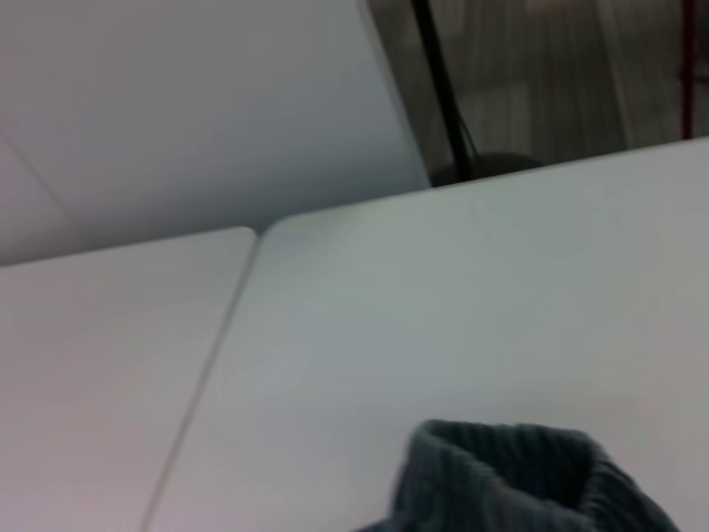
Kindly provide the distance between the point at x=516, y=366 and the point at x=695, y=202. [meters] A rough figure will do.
Approx. 0.17 m
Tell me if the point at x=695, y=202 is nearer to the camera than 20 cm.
No
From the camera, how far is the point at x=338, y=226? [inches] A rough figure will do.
Approx. 23 in
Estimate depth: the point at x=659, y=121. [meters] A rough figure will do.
Approx. 1.57 m
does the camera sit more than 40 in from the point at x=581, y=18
Yes
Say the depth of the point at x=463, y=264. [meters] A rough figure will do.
Approx. 0.50 m
